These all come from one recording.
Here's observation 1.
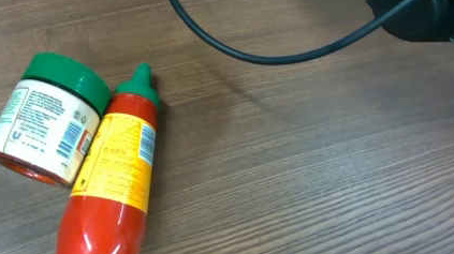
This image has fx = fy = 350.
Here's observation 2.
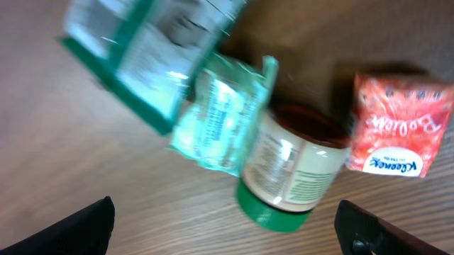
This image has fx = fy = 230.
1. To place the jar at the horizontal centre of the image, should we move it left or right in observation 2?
left
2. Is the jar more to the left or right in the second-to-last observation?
left
